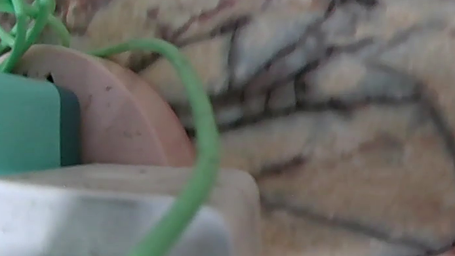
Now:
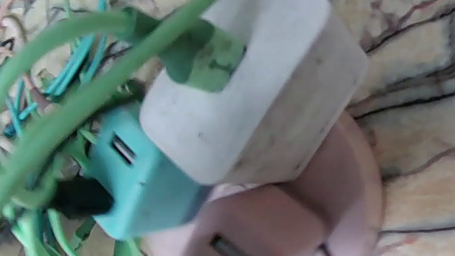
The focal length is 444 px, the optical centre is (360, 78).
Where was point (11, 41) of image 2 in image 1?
out of view
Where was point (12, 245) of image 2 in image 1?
out of view
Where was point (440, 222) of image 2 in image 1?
out of view
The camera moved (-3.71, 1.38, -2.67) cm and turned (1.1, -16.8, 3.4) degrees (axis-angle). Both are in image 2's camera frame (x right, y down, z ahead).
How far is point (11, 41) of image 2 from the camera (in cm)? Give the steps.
Match in image 1: out of view, so can't triangulate
Depth ≈ 23.9 cm
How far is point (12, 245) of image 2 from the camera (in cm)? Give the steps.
Match in image 1: out of view, so can't triangulate
Depth ≈ 21.8 cm
